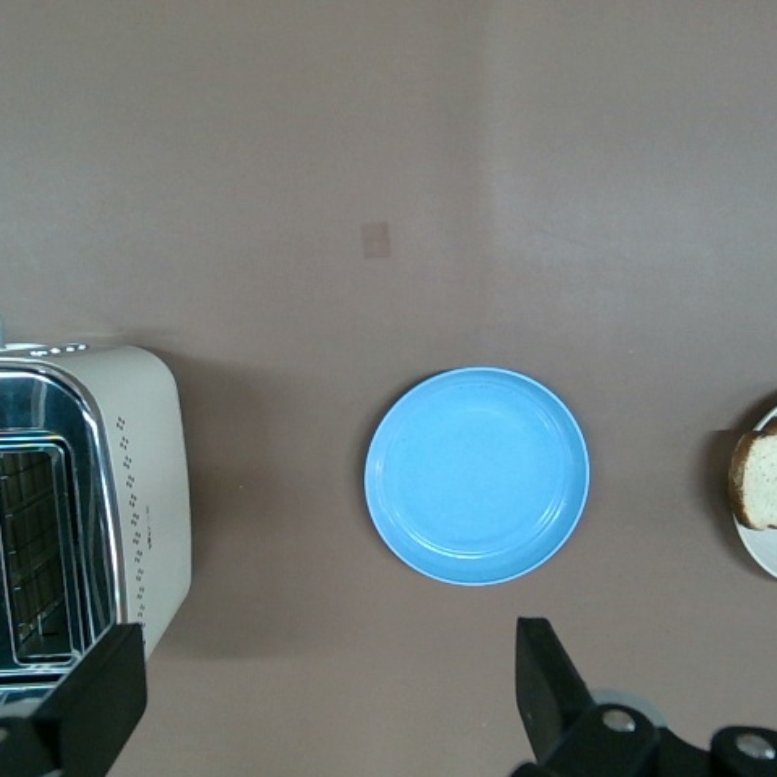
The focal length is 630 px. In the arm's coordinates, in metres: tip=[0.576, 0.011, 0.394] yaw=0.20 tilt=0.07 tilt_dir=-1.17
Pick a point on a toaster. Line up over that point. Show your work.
Toaster: pixel (151, 470)
Spot straight below the gripper: (356, 395)
Offset right in the image ≈ -0.148 m
Offset up in the image ≈ -0.036 m
Image right, in the arm's axes = (cos(yaw), sin(yaw)) = (cos(0.20), sin(0.20)) = (0.980, 0.199)
Image up, in the arm's axes = (-sin(yaw), cos(yaw)) = (-0.199, 0.980)
Move = offset right × image right + offset up × image up = -0.148 × (0.980, 0.199) + (-0.036) × (-0.199, 0.980) = (-0.138, -0.065) m
Target = tip + move = (0.576, 0.011) + (-0.138, -0.065) = (0.438, -0.054) m
Length of the move = √((-0.138)² + (-0.065)²) = 0.153 m
Already lined up (within 0.02 m)? 0.153 ≥ 0.02, so no
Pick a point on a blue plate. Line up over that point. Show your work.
Blue plate: pixel (475, 475)
Spot straight below the gripper: (356, 395)
Offset right in the image ≈ 0.105 m
Offset up in the image ≈ -0.074 m
Image right, in the arm's axes = (cos(yaw), sin(yaw)) = (cos(0.20), sin(0.20)) = (0.980, 0.199)
Image up, in the arm's axes = (-sin(yaw), cos(yaw)) = (-0.199, 0.980)
Move = offset right × image right + offset up × image up = 0.105 × (0.980, 0.199) + (-0.074) × (-0.199, 0.980) = (0.118, -0.052) m
Target = tip + move = (0.576, 0.011) + (0.118, -0.052) = (0.694, -0.041) m
Length of the move = √(0.118² + (-0.052)²) = 0.129 m
Already lined up (within 0.02 m)? 0.129 ≥ 0.02, so no
